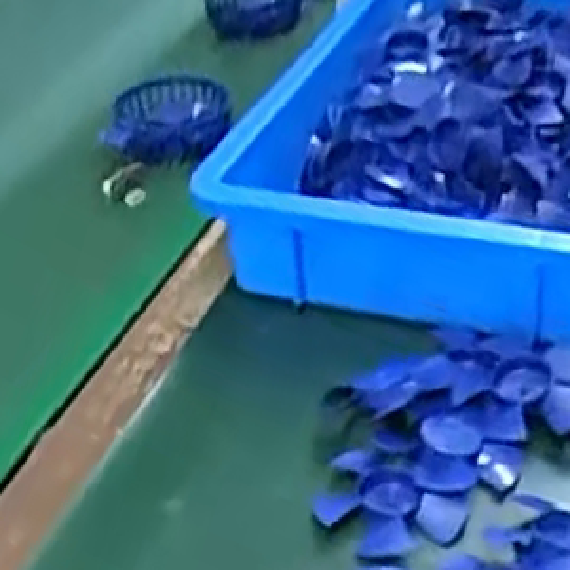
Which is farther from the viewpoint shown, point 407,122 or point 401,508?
point 407,122

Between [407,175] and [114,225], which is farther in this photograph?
[114,225]

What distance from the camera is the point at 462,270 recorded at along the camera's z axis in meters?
0.627

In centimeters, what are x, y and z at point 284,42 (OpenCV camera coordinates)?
(0.0, -22.5, 110.0)

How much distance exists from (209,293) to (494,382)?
19.6 centimetres

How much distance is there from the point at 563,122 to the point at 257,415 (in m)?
0.272

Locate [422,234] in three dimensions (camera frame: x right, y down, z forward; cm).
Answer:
(7.3, -2.6, 61.7)

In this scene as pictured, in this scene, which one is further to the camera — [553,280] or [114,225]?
[114,225]

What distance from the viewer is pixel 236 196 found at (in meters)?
0.651

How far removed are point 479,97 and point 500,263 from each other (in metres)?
0.144

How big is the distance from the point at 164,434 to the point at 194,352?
0.080m

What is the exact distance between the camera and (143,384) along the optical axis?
25.50 inches

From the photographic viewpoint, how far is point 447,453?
1.835 ft

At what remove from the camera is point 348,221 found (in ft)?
2.064

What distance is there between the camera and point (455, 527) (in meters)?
0.542

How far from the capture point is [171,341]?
2.223 feet

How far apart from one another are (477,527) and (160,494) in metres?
0.153

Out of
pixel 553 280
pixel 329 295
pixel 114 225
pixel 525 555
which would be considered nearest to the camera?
pixel 525 555

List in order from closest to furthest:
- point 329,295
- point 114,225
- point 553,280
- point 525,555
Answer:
1. point 525,555
2. point 553,280
3. point 329,295
4. point 114,225

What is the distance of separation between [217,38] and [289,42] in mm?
71

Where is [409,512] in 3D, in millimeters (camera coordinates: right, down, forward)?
(59, 108, 544)

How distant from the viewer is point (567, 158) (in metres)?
0.703

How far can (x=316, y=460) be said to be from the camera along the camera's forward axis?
600mm
